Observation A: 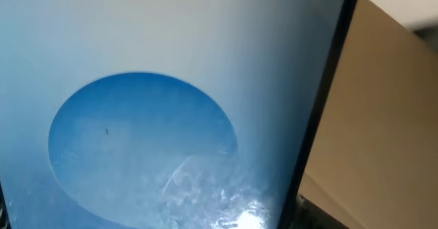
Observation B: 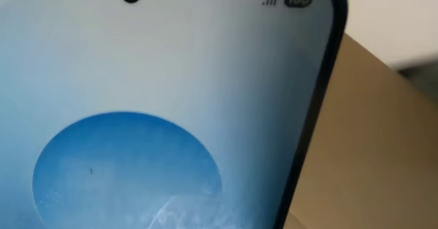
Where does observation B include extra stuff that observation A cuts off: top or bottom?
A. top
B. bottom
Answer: A. top
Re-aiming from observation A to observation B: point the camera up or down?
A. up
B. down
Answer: A. up
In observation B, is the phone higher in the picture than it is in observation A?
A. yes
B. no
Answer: B. no
